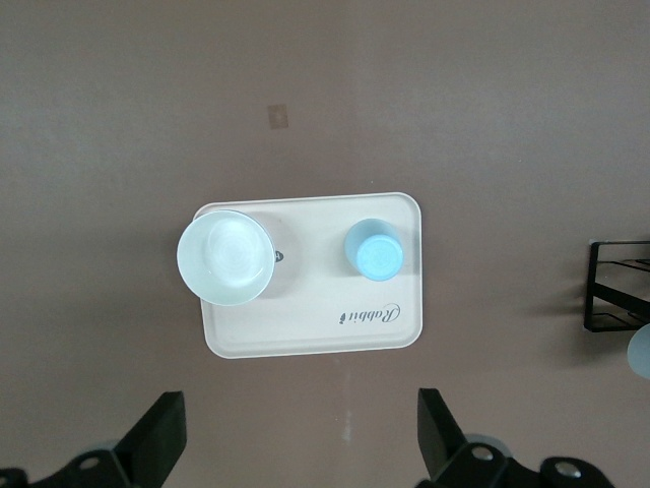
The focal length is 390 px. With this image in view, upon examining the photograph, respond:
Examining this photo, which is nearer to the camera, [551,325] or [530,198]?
[530,198]

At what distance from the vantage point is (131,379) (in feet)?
1.877

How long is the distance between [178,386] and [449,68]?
22.85 inches

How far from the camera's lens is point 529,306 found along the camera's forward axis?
0.569 meters

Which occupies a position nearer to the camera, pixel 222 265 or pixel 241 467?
pixel 222 265

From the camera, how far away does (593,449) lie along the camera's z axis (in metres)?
0.614

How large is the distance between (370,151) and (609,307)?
1.364 feet

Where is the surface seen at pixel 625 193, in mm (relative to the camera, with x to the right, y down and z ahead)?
(413, -76, 542)

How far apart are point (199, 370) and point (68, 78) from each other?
425 mm

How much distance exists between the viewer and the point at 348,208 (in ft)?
1.753

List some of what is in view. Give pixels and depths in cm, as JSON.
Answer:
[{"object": "tray", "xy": [305, 329], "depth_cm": 56.4}]

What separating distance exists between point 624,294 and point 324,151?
1.390ft

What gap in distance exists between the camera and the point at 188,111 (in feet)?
1.662

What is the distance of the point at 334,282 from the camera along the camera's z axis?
1.813 ft

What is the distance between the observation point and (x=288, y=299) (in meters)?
0.555

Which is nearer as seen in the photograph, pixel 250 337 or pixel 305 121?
pixel 305 121

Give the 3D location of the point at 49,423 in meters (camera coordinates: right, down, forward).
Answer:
(-0.415, 0.260, 0.581)

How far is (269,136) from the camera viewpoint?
515 millimetres
